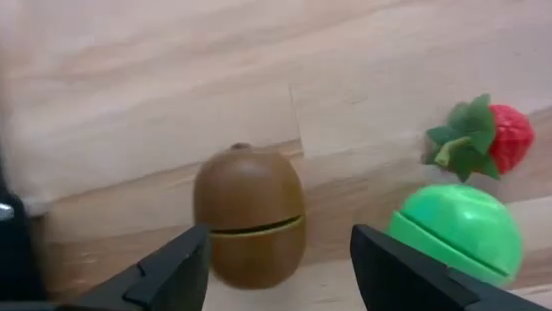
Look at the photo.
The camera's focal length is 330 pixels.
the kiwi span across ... 2.0in.
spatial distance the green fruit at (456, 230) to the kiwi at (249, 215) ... 3.2in.
